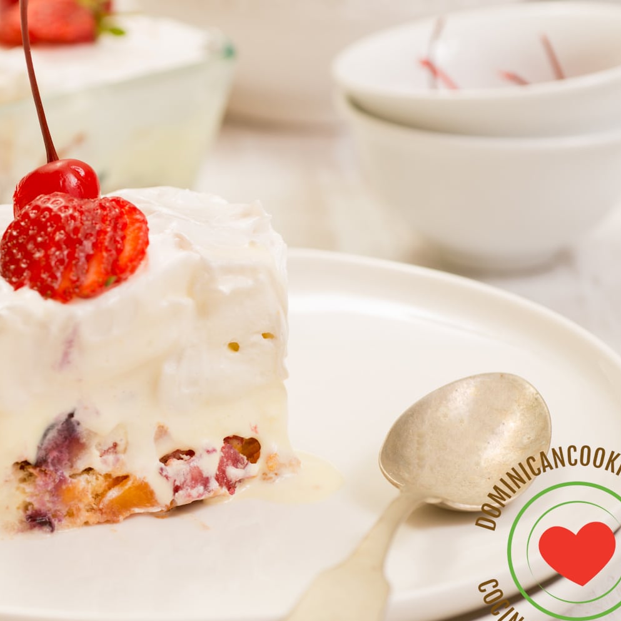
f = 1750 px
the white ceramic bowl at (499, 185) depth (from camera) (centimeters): 49.6
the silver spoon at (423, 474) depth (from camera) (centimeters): 35.8
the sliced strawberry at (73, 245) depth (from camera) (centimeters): 34.5
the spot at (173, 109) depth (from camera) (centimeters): 53.9
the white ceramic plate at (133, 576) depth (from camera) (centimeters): 34.0
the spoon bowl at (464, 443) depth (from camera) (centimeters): 36.5
